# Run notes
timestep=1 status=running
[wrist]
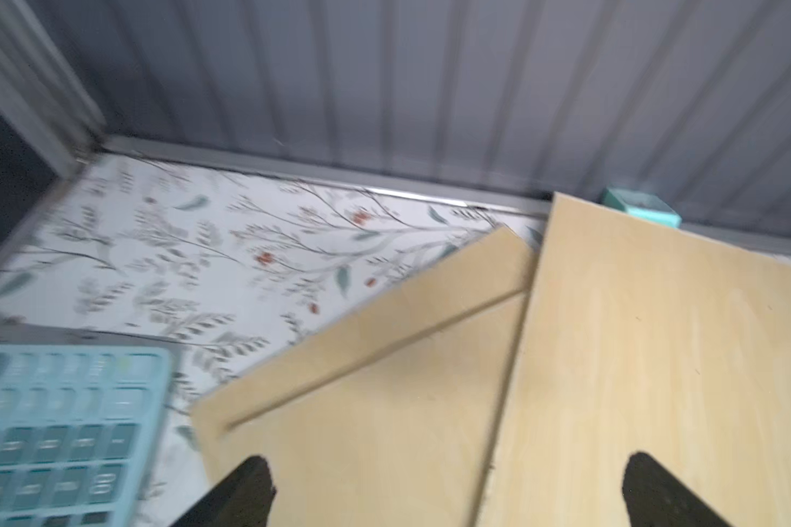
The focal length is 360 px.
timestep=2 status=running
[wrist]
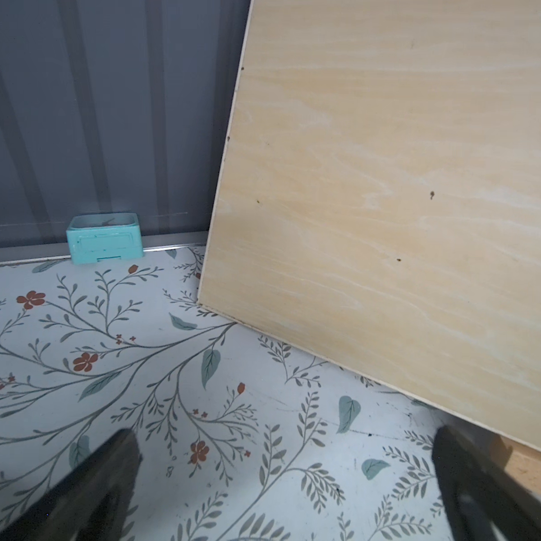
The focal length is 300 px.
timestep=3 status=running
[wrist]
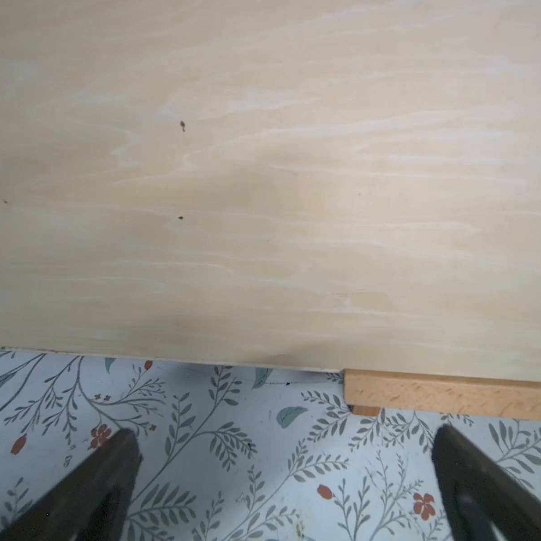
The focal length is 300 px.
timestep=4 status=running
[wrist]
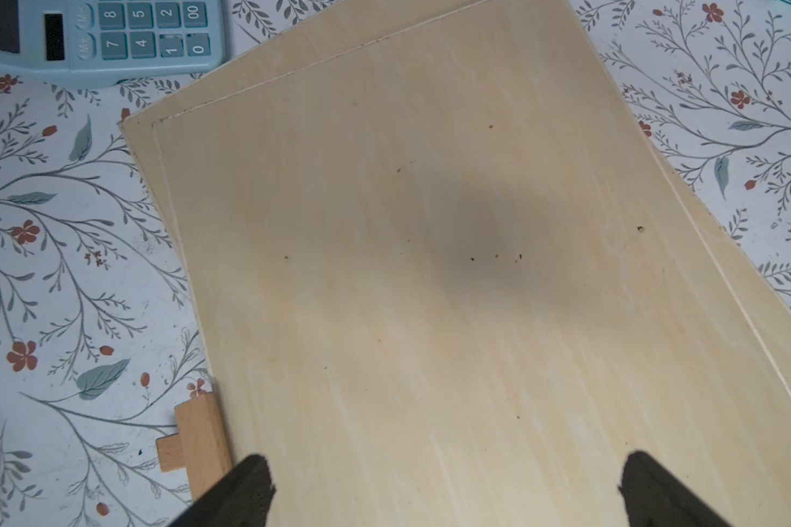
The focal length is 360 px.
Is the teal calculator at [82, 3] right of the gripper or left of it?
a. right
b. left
b
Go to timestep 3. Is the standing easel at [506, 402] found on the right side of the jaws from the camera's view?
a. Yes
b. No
a
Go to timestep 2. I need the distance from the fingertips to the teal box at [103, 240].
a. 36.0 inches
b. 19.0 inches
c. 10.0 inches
c
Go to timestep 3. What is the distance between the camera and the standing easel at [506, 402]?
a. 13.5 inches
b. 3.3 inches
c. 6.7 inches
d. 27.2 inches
c
